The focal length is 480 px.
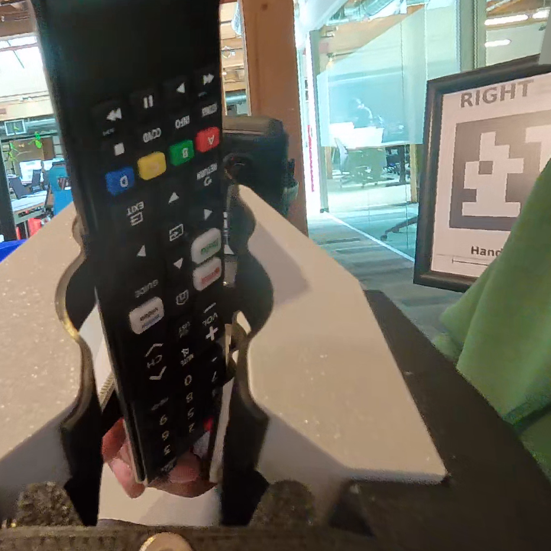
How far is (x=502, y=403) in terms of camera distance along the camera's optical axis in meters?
0.308

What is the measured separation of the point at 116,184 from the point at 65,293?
2.4cm

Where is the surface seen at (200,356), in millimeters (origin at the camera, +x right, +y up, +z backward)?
(-24, -24, -145)

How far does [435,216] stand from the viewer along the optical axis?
786 millimetres

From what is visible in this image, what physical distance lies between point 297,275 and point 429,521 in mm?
48

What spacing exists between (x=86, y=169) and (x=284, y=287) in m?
0.045

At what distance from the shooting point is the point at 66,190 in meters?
2.443

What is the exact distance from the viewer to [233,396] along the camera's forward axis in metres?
0.083

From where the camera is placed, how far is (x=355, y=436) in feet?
0.239

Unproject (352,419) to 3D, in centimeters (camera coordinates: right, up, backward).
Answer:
(1.0, -2.0, -7.5)

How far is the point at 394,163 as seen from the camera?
4.819 meters

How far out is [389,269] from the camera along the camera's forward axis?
3.956 metres

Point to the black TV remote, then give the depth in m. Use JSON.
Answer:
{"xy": [139, 167], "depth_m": 0.093}

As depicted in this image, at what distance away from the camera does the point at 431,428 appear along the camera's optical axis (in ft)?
0.251
